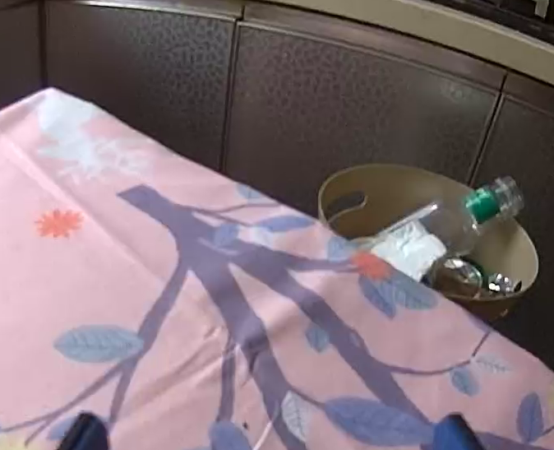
Operator: Now find how far point (230, 238) is from point (64, 340). (in cm) Round it.
Robot: Straight line: 13 cm.
Operator: How far back from the lens is point (505, 374)? (in cm) Round it.
Robot: The depth is 26 cm.
Operator: Give a pixel on a tan trash bin, and its distance along the optical axis in cm.
Robot: (343, 194), 51 cm
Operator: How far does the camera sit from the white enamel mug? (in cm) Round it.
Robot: I'd need a view that shows the white enamel mug, and this one doesn't.
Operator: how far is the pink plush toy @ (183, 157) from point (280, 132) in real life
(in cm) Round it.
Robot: There isn't a pink plush toy in this view.
